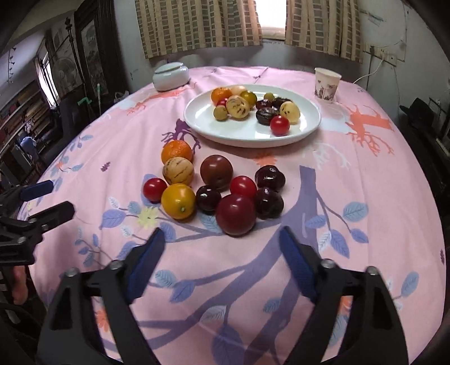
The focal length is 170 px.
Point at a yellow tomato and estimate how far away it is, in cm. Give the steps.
Pixel: (178, 201)
Edges: (178, 183), (178, 220)
Apparent size = 220 - 183 = 37 px
Physical size: about 3.9 cm
Distance = focal length * physical size / apparent size = 170 * 3.9 / 37 = 17.9 cm
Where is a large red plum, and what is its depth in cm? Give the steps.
Pixel: (235, 214)
Edges: (230, 236), (241, 194)
Apparent size = sqrt((241 - 230)^2 + (236 - 194)^2) = 43 px
Physical size: about 4.1 cm
Distance = focal length * physical size / apparent size = 170 * 4.1 / 43 = 16.2 cm
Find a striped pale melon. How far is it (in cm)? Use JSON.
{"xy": [178, 171], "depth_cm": 19.2}
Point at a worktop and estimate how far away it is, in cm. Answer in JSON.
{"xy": [365, 196], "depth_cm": 17.1}
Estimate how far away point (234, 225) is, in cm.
15.3
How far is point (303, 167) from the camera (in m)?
0.220
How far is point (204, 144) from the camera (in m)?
0.269
